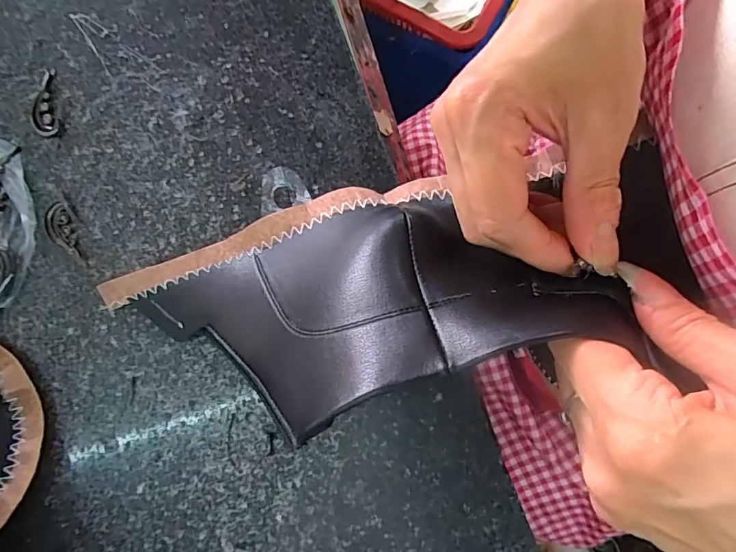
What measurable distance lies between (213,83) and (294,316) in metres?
0.16

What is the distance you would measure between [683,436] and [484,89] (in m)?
0.12

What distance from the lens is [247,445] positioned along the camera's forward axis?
0.819 ft

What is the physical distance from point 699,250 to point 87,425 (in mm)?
293

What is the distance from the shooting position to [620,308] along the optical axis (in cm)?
17.6

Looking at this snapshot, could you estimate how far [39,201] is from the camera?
270 millimetres

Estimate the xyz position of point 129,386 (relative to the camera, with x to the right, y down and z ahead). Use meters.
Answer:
(-0.126, 0.059, 0.255)

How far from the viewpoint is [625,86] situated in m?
0.16

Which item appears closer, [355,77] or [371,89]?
[355,77]

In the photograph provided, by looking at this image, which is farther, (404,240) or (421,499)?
(421,499)

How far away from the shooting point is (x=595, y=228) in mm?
176

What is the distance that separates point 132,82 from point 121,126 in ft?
0.09

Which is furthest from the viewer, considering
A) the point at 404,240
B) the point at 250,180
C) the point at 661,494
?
the point at 250,180

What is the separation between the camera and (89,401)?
25.4cm

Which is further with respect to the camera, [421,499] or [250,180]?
[250,180]

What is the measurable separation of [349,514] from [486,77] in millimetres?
211

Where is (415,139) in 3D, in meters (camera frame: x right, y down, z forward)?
(0.037, -0.107, 0.375)

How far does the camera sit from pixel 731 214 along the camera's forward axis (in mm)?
175

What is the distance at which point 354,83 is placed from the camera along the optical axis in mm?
283

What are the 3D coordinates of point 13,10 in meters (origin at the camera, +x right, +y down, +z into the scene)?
(-0.214, -0.160, 0.290)

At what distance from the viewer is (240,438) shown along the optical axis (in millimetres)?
250

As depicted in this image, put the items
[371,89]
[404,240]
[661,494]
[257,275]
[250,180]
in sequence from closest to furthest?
[661,494], [404,240], [257,275], [250,180], [371,89]
